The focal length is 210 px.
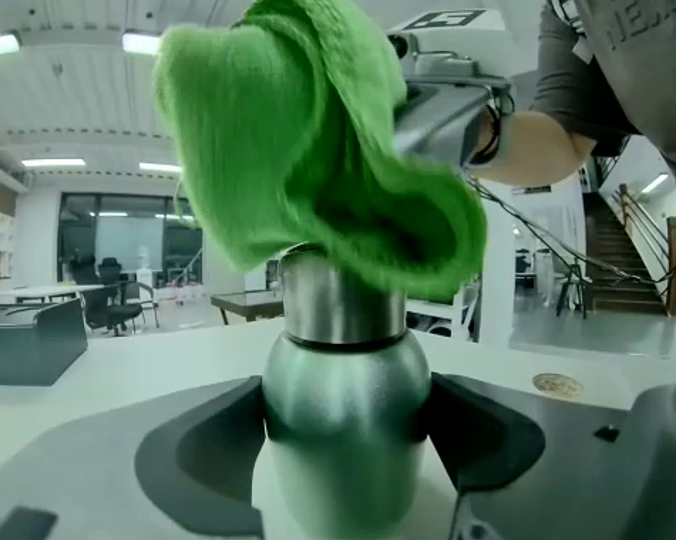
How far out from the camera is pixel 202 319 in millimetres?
3123

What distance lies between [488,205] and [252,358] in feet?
5.913

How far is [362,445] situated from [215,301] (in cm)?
173.1

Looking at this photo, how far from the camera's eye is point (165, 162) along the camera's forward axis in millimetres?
2864

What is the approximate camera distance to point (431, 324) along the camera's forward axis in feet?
5.069

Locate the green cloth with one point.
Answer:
(306, 134)

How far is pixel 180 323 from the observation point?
2.849 metres

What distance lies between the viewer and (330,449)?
0.073 m

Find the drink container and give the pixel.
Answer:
[345,400]

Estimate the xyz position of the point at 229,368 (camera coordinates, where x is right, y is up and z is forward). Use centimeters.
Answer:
(-13.9, -12.6, 24.5)

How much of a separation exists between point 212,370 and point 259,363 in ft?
0.203

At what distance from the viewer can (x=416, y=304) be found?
143.8 centimetres

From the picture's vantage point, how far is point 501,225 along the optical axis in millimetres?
1377

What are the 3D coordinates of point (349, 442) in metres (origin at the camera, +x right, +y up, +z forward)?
(0.004, -0.069, 0.072)

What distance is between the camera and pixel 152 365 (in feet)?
0.719
